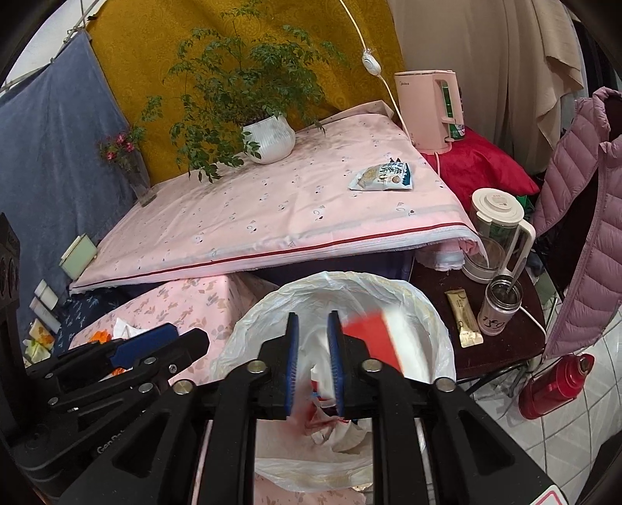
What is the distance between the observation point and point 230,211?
20.21 inches

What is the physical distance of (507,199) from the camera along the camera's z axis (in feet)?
1.337

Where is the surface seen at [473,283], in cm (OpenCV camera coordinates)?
(41.9, 5.9, 52.6)

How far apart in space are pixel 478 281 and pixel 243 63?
88.0 centimetres

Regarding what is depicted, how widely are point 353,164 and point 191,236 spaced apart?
1.287ft

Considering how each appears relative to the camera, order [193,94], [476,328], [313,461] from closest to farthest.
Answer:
[313,461]
[476,328]
[193,94]

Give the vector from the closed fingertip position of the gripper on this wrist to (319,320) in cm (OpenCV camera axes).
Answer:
(0.9, 5.1, 21.7)

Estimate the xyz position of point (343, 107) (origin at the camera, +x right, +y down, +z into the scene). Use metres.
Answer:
(0.113, -0.554, 0.738)

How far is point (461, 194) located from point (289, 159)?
488 mm

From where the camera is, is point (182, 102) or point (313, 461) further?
point (182, 102)

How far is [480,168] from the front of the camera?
50.8 cm

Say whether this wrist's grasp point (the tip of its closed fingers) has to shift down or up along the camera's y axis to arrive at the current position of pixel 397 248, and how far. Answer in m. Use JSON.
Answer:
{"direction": "up", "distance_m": 0.054}

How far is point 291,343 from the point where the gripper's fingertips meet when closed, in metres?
0.039

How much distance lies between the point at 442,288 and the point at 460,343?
161 mm

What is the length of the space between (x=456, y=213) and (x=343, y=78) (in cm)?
67.3

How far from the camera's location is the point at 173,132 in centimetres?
50.7

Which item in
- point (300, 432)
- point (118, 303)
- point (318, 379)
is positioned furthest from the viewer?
point (118, 303)

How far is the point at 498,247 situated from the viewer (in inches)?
18.47

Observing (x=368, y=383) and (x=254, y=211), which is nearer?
(x=368, y=383)

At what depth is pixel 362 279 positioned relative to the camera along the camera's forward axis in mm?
286

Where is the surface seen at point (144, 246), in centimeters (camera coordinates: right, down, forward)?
(-47.6, -4.3, 56.2)

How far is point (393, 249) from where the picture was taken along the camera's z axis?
31.4 centimetres

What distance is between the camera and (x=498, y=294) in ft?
1.271

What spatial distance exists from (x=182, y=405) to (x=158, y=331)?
109 millimetres

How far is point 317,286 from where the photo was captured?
0.997 ft

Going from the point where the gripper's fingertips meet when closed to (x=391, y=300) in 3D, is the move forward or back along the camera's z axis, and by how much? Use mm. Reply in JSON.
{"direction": "forward", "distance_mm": 142}

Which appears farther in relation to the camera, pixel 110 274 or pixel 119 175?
pixel 119 175
